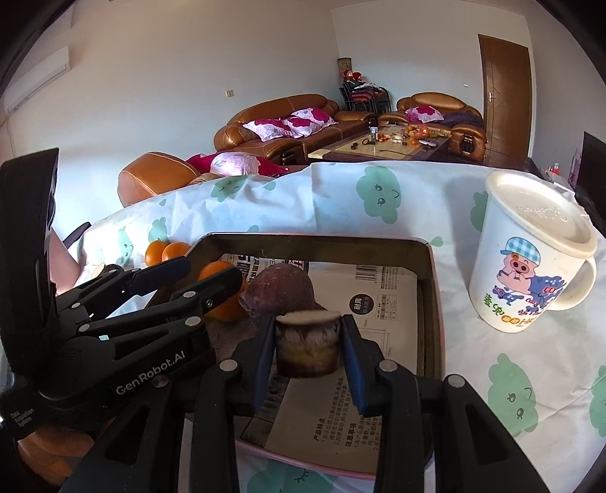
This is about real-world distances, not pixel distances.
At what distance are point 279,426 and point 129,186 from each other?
5.206 feet

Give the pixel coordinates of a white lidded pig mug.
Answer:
(530, 254)

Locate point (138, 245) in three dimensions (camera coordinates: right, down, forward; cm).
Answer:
(-25.7, -2.5, 29.0)

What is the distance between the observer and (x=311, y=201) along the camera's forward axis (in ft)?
0.746

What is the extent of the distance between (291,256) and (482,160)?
11.183 feet

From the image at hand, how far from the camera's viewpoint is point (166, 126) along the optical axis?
180.0 cm

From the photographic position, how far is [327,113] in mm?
2862

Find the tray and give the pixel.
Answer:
(424,288)

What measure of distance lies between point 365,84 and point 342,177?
160.02 inches

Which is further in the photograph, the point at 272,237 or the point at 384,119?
the point at 384,119

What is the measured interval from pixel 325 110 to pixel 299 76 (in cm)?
76.5

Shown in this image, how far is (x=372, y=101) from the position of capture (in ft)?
9.796

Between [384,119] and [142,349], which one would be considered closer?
[142,349]

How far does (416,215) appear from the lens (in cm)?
20.6

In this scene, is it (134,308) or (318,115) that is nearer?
(134,308)

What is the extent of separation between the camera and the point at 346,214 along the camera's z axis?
8.65 inches

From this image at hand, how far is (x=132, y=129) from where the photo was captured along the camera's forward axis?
5.013ft

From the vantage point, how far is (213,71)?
1.869 m

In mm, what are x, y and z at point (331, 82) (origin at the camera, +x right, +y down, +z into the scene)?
(465, -3190, 3255)
